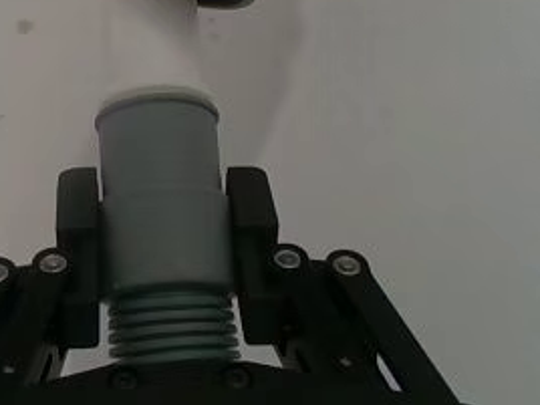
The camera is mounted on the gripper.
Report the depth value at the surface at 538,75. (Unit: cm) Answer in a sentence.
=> The surface at 538,75 sits 20.8 centimetres from the camera.
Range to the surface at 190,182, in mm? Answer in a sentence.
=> Relative to the camera, the surface at 190,182 sits at a depth of 144 millimetres.
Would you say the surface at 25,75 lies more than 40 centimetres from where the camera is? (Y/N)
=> N
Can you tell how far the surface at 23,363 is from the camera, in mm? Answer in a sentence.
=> Measured from the camera, the surface at 23,363 is 120 millimetres away.
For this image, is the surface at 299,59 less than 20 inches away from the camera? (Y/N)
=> Y
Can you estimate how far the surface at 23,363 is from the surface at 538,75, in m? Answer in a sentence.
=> The straight-line distance between the surface at 538,75 and the surface at 23,363 is 0.147 metres.
